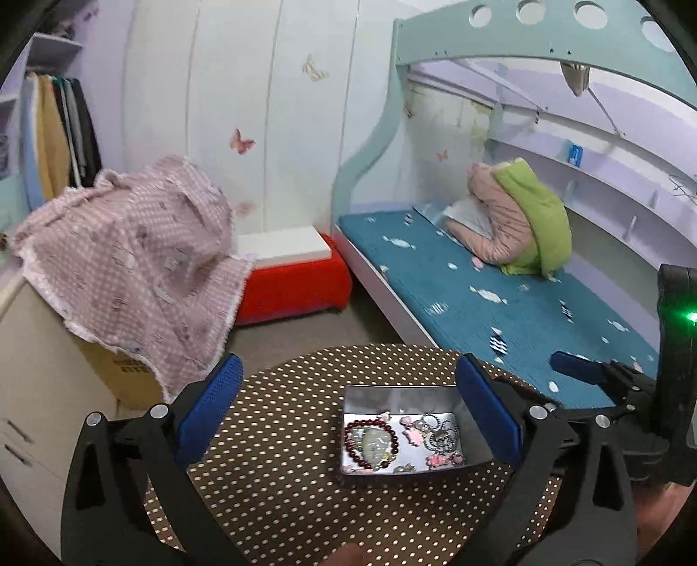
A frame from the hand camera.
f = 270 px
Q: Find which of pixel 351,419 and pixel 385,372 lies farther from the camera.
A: pixel 385,372
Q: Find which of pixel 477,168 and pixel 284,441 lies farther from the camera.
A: pixel 477,168
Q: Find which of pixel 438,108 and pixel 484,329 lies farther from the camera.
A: pixel 438,108
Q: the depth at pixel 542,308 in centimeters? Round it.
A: 93 cm
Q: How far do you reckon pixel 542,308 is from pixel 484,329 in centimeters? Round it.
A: 39 cm
